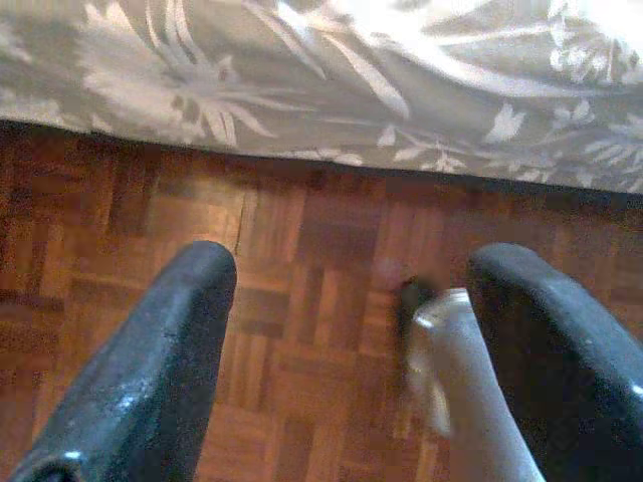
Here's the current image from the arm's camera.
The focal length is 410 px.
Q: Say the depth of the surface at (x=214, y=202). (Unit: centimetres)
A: 67cm
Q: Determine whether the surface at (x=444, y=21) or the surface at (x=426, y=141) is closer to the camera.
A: the surface at (x=444, y=21)
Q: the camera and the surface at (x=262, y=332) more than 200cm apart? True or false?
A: false
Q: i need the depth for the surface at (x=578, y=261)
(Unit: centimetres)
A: 63cm
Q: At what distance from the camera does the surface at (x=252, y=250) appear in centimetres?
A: 68cm
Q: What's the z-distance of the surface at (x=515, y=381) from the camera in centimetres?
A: 8cm
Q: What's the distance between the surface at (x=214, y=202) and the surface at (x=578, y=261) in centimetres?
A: 60cm
